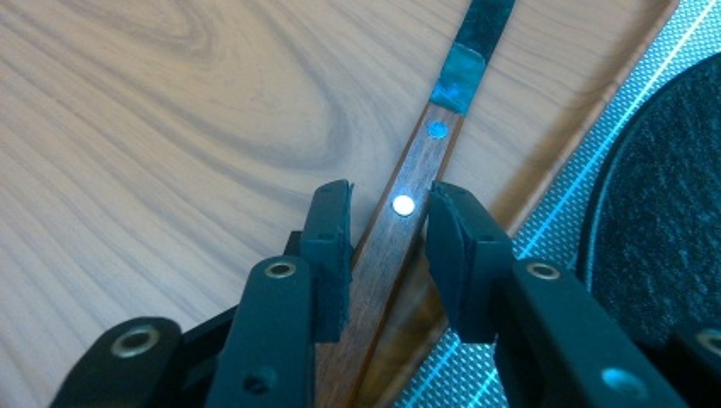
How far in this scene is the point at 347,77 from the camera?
130 mm

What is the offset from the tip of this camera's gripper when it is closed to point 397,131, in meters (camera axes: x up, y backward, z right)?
(0.031, -0.011, 0.004)

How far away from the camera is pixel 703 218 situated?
0.336 ft

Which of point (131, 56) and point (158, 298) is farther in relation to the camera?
point (131, 56)

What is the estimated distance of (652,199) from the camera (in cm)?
9.9

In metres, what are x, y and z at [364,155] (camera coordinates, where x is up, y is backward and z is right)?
(0.016, -0.121, 0.002)

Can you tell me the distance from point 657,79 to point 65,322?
0.210m

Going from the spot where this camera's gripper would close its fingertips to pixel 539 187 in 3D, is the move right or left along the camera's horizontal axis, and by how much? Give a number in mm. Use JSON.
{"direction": "right", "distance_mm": 42}

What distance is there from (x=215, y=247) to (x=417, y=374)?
6.9cm

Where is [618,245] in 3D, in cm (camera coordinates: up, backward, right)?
(-1.1, -9.3, 6.5)

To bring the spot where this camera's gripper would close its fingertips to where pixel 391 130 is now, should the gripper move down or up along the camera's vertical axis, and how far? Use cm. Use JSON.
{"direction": "up", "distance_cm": 3.1}

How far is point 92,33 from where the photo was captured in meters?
0.135

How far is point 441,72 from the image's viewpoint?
125mm

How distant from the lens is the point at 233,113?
0.125 meters

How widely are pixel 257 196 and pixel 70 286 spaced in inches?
2.30

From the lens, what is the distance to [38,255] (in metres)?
0.108

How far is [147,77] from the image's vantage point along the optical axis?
12.9 cm

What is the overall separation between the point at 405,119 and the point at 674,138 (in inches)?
3.05

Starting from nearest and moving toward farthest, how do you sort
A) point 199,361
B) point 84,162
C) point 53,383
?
point 199,361 < point 53,383 < point 84,162

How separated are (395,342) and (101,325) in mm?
82

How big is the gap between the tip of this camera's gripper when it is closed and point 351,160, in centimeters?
2.5

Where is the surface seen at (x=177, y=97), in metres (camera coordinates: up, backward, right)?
(0.036, -0.126, -0.062)

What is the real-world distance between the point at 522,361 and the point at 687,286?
0.229 ft

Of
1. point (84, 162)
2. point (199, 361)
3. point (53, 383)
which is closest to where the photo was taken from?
point (199, 361)

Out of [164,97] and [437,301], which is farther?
[164,97]

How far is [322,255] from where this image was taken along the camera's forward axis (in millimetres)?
72
